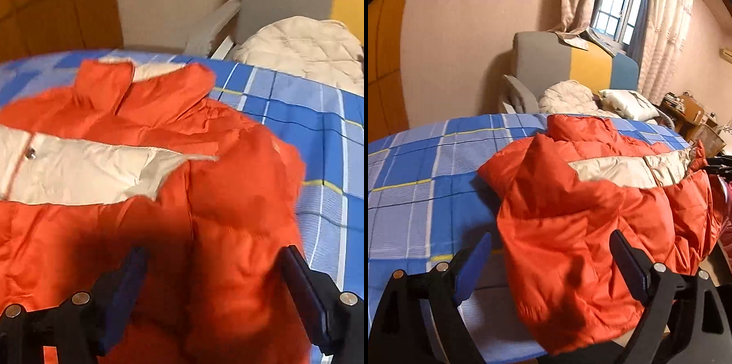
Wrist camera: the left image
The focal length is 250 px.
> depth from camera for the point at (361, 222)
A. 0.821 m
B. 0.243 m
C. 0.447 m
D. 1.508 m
B. 0.243 m
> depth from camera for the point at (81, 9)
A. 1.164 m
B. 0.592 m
A. 1.164 m
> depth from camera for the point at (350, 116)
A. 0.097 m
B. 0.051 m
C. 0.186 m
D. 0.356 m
D. 0.356 m
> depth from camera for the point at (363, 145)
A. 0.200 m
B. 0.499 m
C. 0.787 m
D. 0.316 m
D. 0.316 m
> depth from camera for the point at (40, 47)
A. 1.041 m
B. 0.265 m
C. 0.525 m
A. 1.041 m
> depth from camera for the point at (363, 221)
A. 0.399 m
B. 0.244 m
B. 0.244 m
